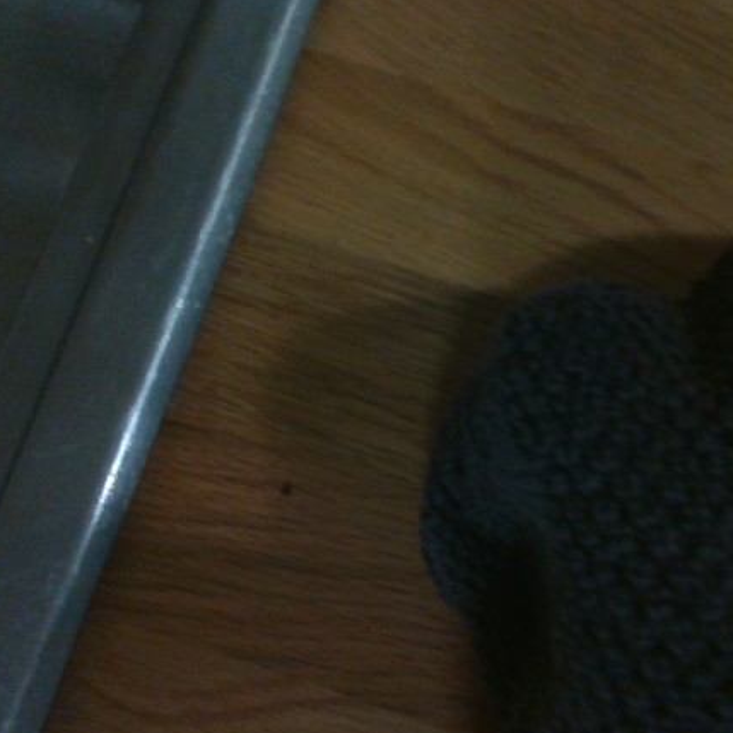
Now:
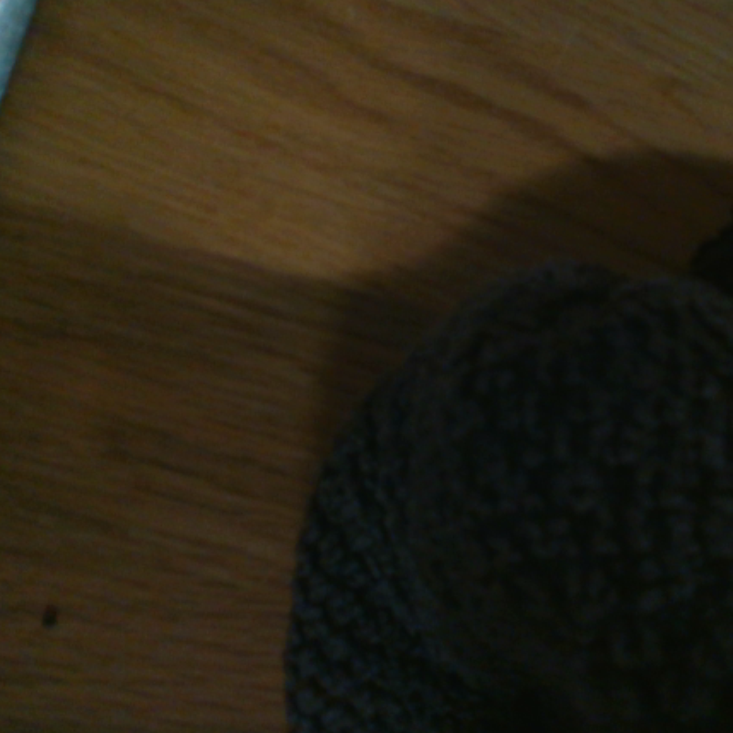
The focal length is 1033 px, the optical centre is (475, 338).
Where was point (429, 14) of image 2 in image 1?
[537, 115]
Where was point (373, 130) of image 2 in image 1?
[497, 189]
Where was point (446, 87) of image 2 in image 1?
[546, 163]
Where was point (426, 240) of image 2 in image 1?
[529, 263]
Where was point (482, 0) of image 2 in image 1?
[572, 107]
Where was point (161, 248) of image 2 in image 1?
[357, 261]
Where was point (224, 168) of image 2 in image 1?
[400, 210]
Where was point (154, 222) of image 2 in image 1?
[353, 244]
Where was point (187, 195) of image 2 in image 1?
[375, 227]
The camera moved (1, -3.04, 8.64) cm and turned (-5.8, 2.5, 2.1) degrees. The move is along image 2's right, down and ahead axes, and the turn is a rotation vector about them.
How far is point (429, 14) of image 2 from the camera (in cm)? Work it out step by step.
In image 1: (537, 115)
Lens distortion: small
With the camera's turn undone = (537, 115) rotated by (5.8, -2.5, -2.1) degrees = (483, 2)
Disparity in x = 483 − 429 = 54 px
Pixels from centre = 483 − 475 = 8 px
Depth = (focal length × move right − pixels from centre × move ahead) ÷ disparity = (1033 × 1 − 8 × 8.64) ÷ 54 = (1033 − 69.12) ÷ 54 = 963.88 ÷ 54 = 17.8 cm
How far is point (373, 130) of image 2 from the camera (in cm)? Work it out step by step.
In image 1: (497, 189)
Lens distortion: small
With the camera's turn undone = (497, 189) rotated by (5.8, -2.5, -2.1) degrees = (444, 80)
Disparity in x = 444 − 373 = 71 px
Pixels from centre = 444 − 475 = -31 px
Depth = (focal length × move right − pixels from centre × move ahead) ÷ disparity = (1033 × 1 − (-31) × 8.64) ÷ 71 = (1033 − (-267.84)) ÷ 71 = 1300.84 ÷ 71 = 18.3 cm
